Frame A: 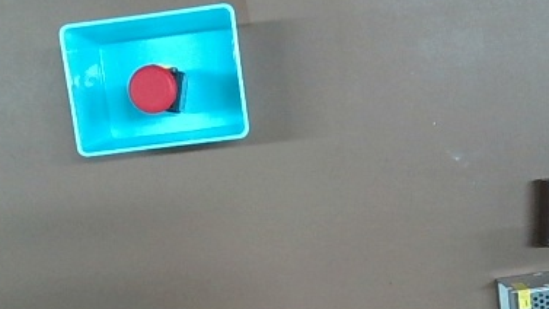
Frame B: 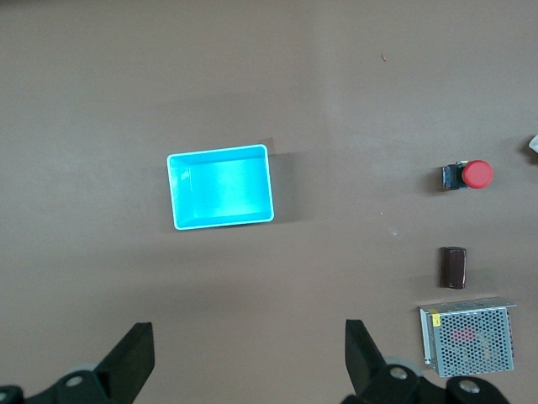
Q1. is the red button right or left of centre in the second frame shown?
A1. right

